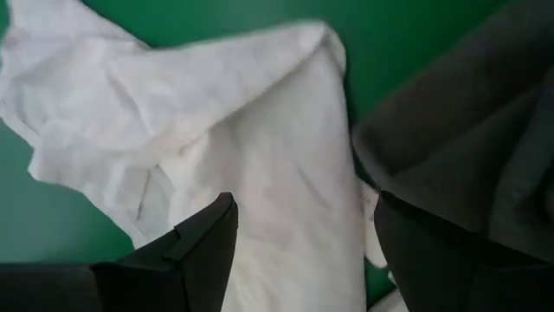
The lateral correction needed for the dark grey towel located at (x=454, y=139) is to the right.
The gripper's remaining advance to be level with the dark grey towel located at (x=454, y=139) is 4 centimeters.
